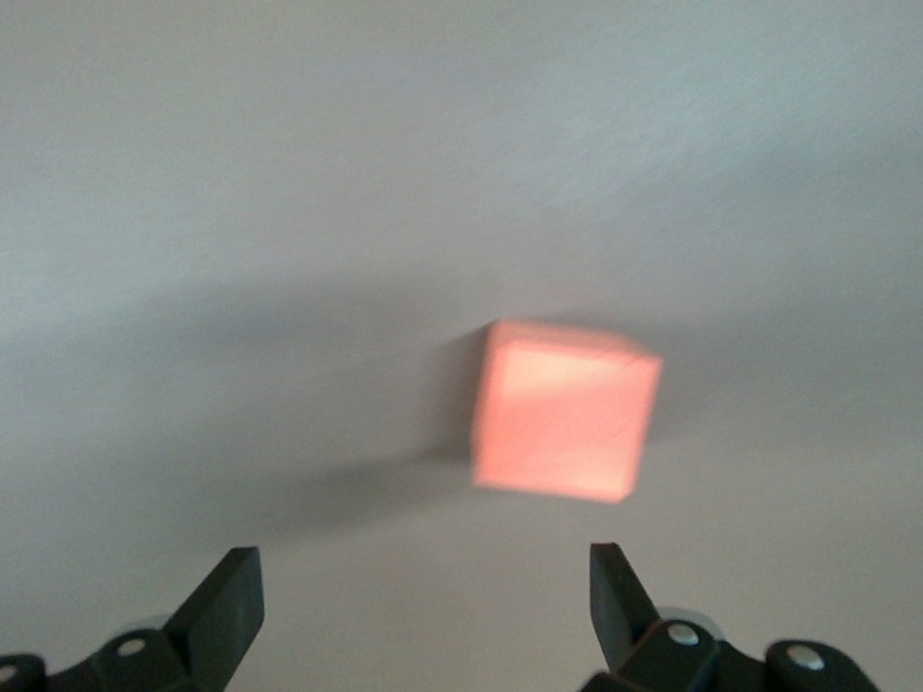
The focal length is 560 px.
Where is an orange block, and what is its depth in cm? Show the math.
Location: (566, 402)
Opposite edges: (478, 400), (646, 423)
Apparent size = √((646 − 478)² + (423 − 400)²) = 170 px
Actual size ≈ 6.8 cm
Depth = focal length × actual size / apparent size = 560 × 6.8 / 170 = 22.4 cm
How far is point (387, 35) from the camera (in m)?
0.245
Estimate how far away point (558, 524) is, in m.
0.297
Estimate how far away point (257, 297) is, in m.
0.269
